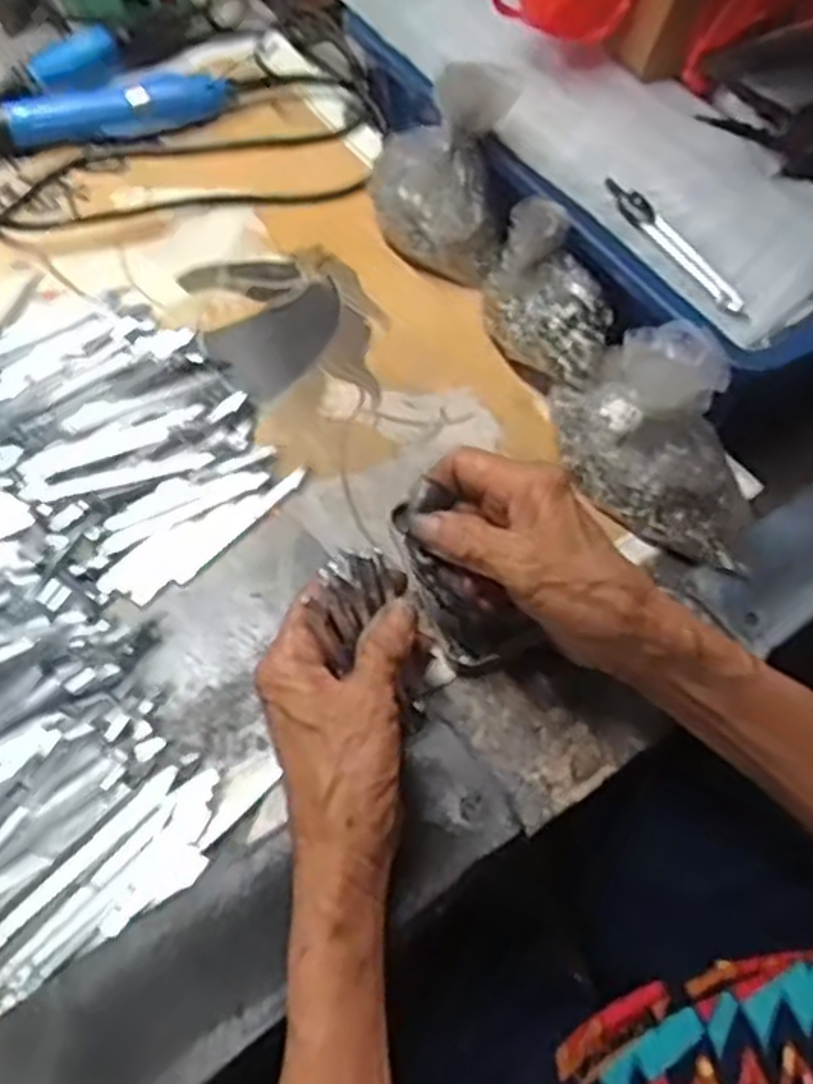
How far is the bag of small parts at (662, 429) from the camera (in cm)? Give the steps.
Edges: (678, 319), (678, 557)
Physical size ≈ 11.7 cm
Size in the image = 557 − 319 = 238 px
Focal length ≈ 910 px
Distance from the camera = focal length × physical size / size in the image = 910 × 11.7 / 238 = 44.7 cm
